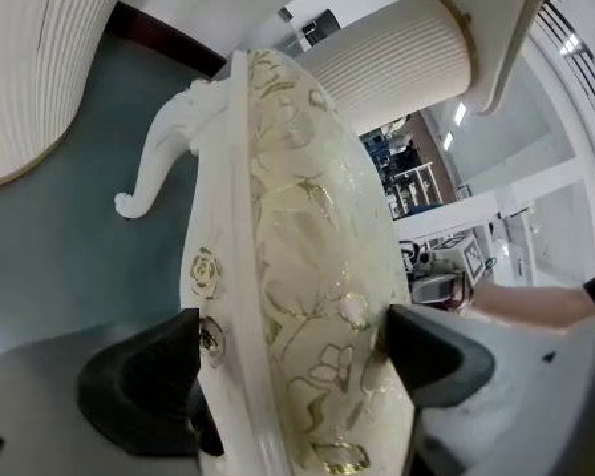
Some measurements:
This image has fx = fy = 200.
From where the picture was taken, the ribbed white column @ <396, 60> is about 288 mm away.
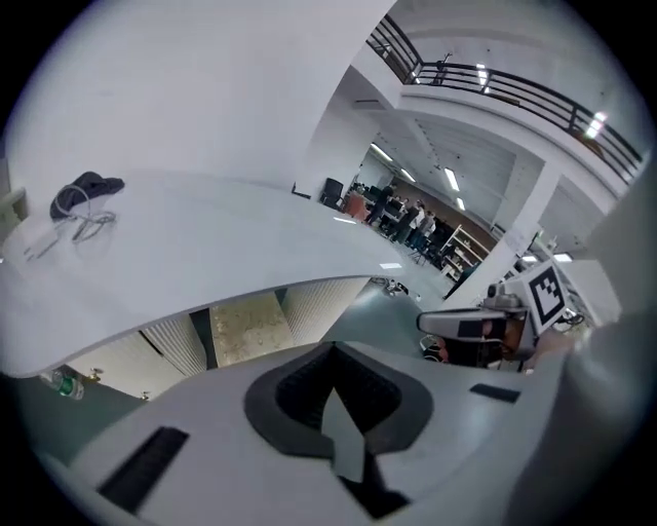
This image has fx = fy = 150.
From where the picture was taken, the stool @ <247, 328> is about 447 mm away.
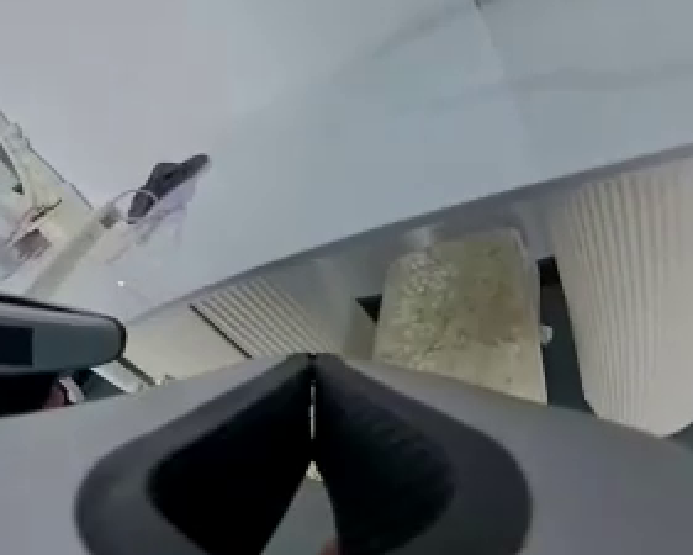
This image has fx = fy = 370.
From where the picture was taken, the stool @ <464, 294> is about 594 mm away.
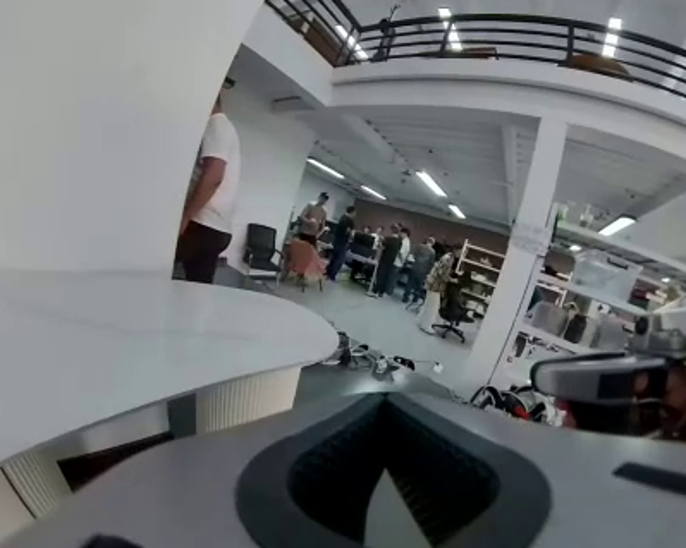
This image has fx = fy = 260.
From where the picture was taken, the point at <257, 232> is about 3933 mm away.
